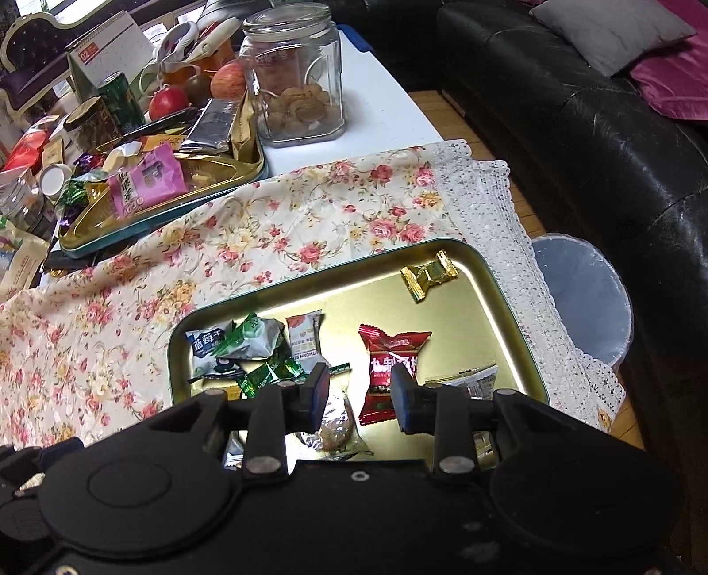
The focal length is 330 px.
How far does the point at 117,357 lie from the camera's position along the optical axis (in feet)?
0.96

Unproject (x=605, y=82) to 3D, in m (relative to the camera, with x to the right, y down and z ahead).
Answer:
(0.523, -0.449, 0.455)

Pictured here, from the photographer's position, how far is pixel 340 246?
1.147ft

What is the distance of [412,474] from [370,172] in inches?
13.91

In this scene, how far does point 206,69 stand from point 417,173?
52.3 cm

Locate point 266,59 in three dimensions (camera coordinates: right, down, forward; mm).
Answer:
(-115, -278, 313)

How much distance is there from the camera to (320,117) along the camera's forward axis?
1.335ft

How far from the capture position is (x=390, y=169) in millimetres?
369

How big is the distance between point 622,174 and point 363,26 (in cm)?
77.3

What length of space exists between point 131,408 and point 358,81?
61.3cm

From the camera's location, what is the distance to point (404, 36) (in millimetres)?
762

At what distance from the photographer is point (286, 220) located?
1.198 ft

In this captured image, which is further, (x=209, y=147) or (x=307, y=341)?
(x=209, y=147)

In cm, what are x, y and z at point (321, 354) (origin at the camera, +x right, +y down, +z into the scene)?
(-3.6, 5.7, 28.8)

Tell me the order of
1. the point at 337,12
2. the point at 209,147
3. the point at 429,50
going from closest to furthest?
the point at 209,147
the point at 337,12
the point at 429,50

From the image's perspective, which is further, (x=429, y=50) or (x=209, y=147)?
(x=429, y=50)

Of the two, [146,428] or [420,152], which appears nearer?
[146,428]

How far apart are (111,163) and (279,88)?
0.812ft

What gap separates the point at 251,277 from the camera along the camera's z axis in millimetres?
333

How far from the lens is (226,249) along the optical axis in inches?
13.85

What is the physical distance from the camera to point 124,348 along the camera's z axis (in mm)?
297

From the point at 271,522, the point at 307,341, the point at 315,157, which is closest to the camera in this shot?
the point at 271,522

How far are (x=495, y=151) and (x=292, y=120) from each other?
0.65 metres
